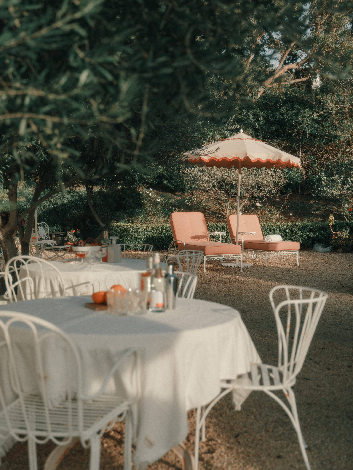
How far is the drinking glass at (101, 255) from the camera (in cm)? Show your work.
Edge pixels: (104, 246), (104, 262)
Real size: about 16.7 cm
Apparent size = 262 - 246 = 16 px
Focal length: about 430 px
Distance from the camera = focal length * real size / apparent size = 430 * 16.7 / 16 = 448.8 cm
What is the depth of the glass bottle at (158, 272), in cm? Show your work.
Edge pixels: (156, 252), (158, 290)
Real size: about 22.1 cm
Apparent size = sqrt((158 - 156)^2 + (290 - 252)^2) = 38 px
Distance from the camera = focal length * real size / apparent size = 430 * 22.1 / 38 = 250.1 cm
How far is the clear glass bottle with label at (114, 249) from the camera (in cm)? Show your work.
Edge pixels: (114, 236), (114, 262)
Real size: about 29.4 cm
Apparent size = 262 - 236 = 26 px
Distance from the camera = focal length * real size / apparent size = 430 * 29.4 / 26 = 486.2 cm
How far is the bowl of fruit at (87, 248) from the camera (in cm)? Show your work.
Edge pixels: (72, 248), (102, 248)
Real size: about 33.0 cm
Apparent size = 102 - 72 = 30 px
Distance from the camera = focal length * real size / apparent size = 430 * 33.0 / 30 = 473.0 cm
